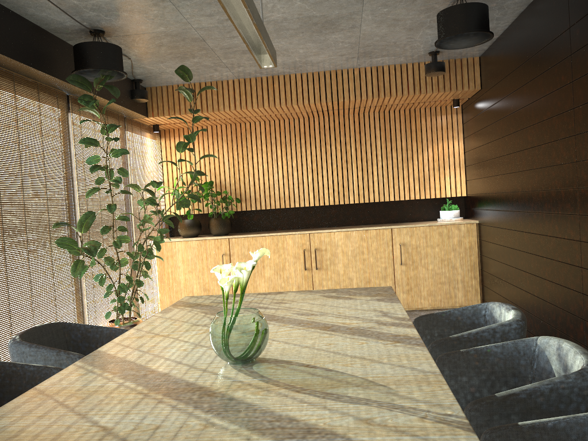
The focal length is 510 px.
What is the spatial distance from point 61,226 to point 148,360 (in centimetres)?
284

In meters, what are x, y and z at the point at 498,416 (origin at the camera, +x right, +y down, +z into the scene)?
(0.83, 0.79, 2.06)

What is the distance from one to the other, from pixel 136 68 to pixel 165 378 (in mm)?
4957

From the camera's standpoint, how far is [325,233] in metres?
7.63

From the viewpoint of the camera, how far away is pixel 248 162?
28.0 feet

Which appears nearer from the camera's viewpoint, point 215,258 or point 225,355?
point 225,355

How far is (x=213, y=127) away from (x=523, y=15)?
16.0 feet

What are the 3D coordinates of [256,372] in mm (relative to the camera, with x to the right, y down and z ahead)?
(-168, 691, 2307)

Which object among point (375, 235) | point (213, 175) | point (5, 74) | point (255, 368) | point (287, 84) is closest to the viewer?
point (255, 368)

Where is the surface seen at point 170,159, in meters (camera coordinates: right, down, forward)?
(-2.05, -1.00, 8.44)

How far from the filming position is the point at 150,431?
5.77 feet

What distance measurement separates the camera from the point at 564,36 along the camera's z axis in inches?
169

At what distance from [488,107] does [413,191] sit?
1933mm

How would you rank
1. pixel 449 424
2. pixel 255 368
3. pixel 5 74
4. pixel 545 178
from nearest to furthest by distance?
1. pixel 449 424
2. pixel 255 368
3. pixel 5 74
4. pixel 545 178

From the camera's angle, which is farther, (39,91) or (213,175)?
(213,175)

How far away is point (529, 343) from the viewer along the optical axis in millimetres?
2606

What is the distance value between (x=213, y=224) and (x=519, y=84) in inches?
185

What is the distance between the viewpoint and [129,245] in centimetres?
698

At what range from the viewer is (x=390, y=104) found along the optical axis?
763cm

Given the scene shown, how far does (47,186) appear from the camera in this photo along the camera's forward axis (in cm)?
513

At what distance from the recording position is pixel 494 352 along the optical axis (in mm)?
2645

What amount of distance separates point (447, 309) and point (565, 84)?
400 centimetres

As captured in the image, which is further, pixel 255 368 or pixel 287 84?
pixel 287 84
